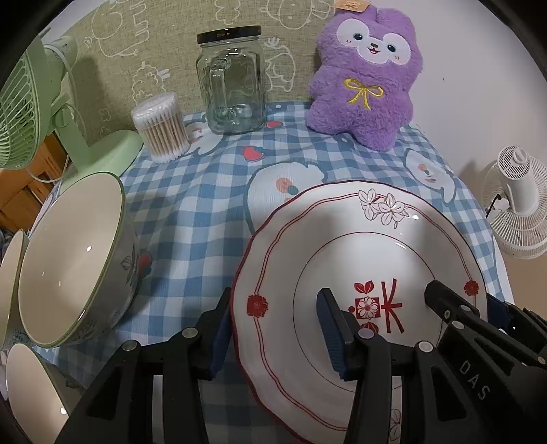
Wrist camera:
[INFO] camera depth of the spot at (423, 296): 0.12 m
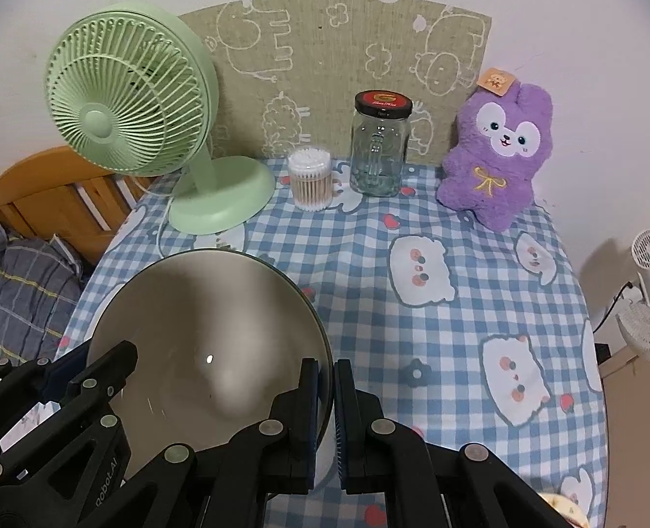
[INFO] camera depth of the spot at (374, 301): 0.31 m
